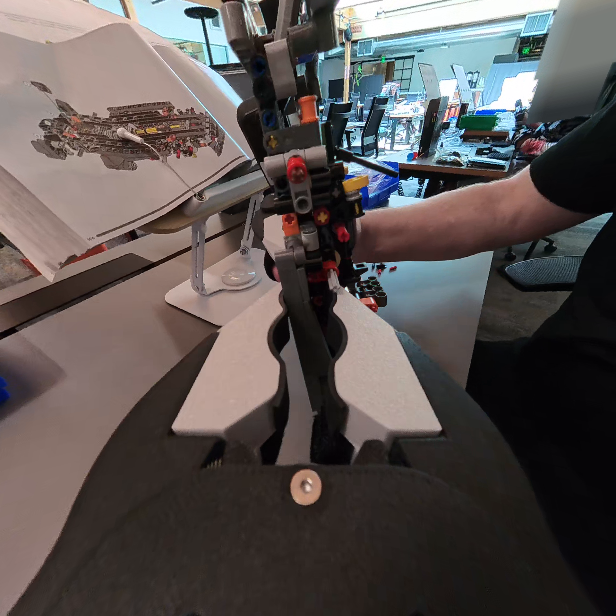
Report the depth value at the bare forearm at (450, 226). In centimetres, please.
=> 36.0 cm.
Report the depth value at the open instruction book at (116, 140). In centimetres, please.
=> 26.2 cm.
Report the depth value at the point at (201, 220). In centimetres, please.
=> 33.4 cm.
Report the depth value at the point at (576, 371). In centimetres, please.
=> 27.6 cm.
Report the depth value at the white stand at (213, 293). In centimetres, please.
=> 44.8 cm.
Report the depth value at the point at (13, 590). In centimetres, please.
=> 17.9 cm.
